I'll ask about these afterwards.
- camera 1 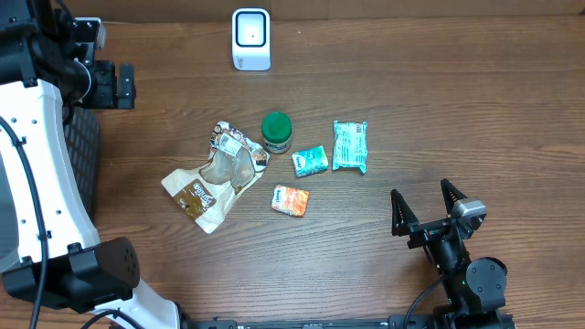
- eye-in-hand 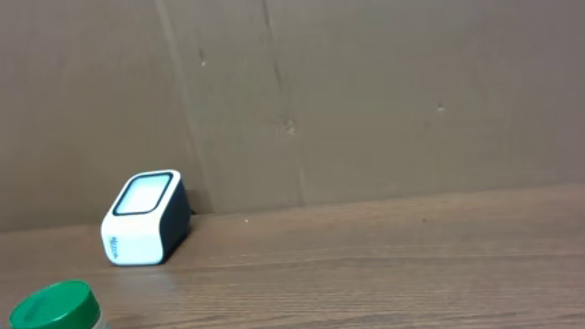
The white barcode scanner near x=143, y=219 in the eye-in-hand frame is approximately 11.9 cm in width.
